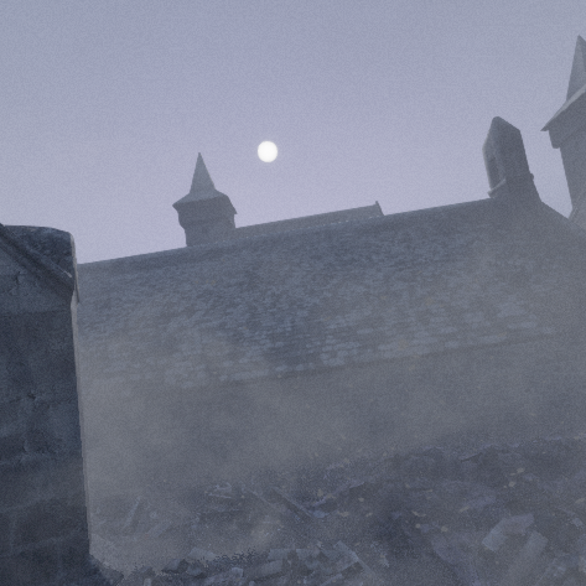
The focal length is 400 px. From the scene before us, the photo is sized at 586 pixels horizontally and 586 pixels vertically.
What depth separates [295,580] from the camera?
6311 millimetres

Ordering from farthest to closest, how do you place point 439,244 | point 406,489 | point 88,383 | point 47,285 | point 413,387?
1. point 439,244
2. point 88,383
3. point 413,387
4. point 406,489
5. point 47,285

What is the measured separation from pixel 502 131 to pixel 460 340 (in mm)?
12238

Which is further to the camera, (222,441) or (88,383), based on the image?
(88,383)

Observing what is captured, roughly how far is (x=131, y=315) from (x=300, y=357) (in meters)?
7.66

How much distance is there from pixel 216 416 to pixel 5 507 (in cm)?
979

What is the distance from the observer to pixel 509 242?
53.4 feet

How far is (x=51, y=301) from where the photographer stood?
356 cm

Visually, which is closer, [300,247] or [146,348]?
[146,348]

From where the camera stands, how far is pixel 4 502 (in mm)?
3233

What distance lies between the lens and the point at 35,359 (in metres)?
3.45

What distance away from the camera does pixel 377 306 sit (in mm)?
14411

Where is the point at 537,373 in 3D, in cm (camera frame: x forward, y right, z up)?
(1235, 765, -252)

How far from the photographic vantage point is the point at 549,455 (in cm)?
871

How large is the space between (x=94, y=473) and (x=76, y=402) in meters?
11.3

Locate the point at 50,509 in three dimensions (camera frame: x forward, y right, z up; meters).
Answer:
(3.35, -2.00, -1.78)

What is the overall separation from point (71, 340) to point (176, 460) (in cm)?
1047

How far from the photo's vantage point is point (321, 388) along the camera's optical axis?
12.7 metres

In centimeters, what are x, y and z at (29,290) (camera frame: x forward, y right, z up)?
(350, -230, 2)

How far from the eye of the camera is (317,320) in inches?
563

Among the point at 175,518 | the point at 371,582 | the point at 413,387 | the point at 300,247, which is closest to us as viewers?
the point at 371,582

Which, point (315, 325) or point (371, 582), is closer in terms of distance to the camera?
point (371, 582)

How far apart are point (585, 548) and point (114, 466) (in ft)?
40.2
